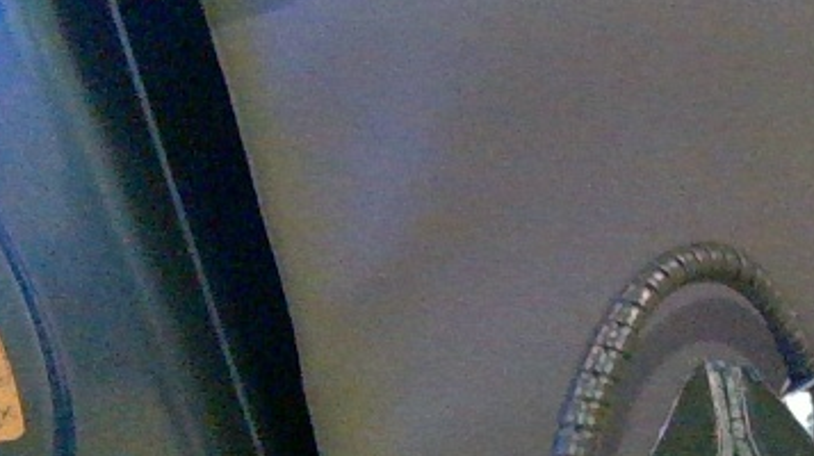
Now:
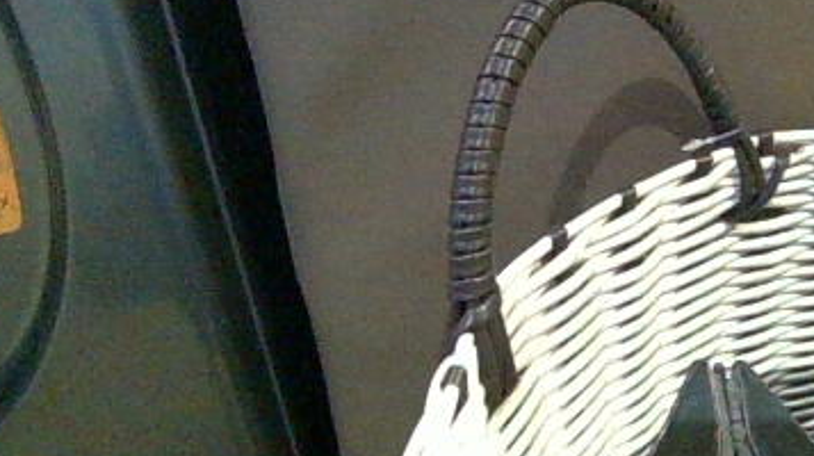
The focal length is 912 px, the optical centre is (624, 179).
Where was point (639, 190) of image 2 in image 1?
out of view
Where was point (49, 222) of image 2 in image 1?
[53, 431]
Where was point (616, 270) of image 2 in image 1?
out of view
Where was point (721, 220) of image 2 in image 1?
out of view
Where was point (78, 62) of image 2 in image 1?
[85, 289]
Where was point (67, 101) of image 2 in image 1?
[72, 323]
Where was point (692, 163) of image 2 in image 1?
hidden
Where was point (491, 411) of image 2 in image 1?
out of view
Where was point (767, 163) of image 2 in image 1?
out of view
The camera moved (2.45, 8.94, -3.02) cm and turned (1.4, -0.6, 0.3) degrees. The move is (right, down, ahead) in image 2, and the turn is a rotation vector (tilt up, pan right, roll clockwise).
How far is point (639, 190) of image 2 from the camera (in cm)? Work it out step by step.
Same point in image 1: out of view, so can't triangulate
Depth ≈ 30.4 cm
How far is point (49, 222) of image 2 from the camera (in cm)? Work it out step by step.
Same point in image 1: (53, 431)
Lens distortion: small
Corrected for the turn = (53, 431) rotated by (-1.4, 0.6, -0.3) degrees = (64, 456)
Parallax in y = 456 - 222 = 234 px
Pixels from centre = 456 - 179 = 277 px
Depth = (focal length · move down - pixels from centre · move ahead) / parallax = (912 · 8.94 - 277 · (-3.02)) / 234 = (8153.28 - (-836.54)) / 234 = 8989.82 / 234 = 38.4 cm
